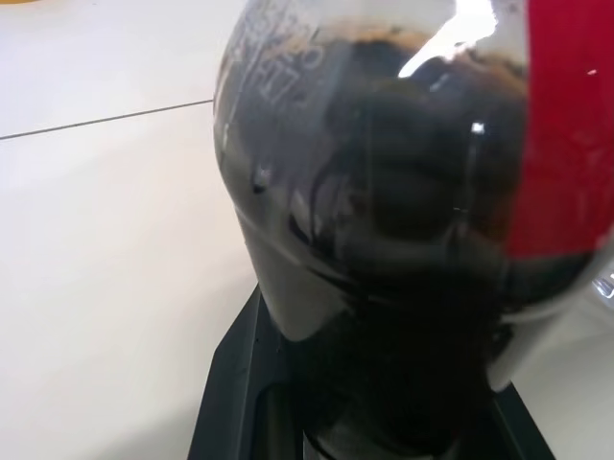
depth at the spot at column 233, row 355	6.5 centimetres
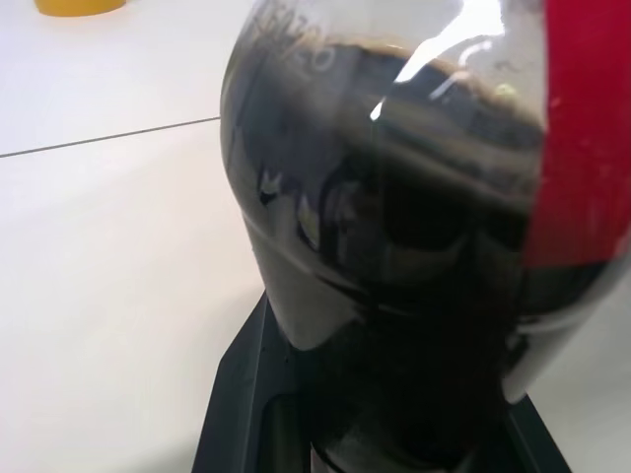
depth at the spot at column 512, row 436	6.2 centimetres
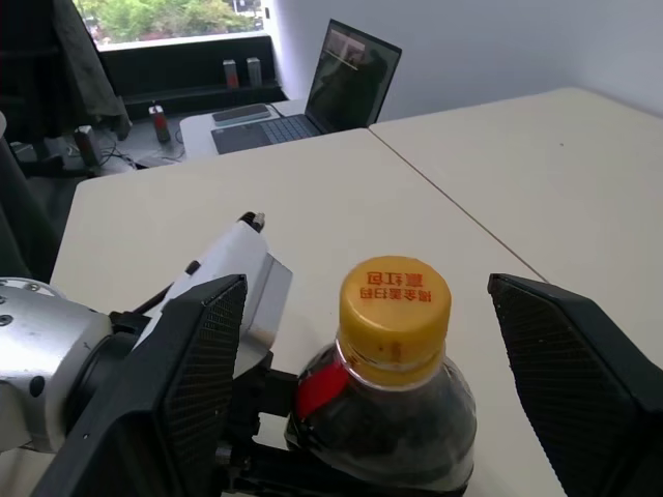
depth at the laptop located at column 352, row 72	87.3 centimetres
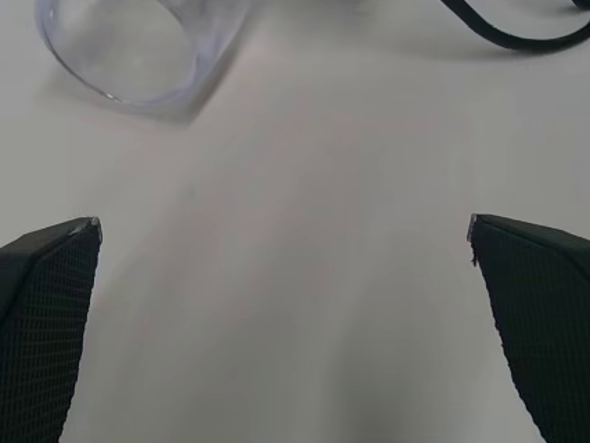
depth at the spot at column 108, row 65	20.2 centimetres
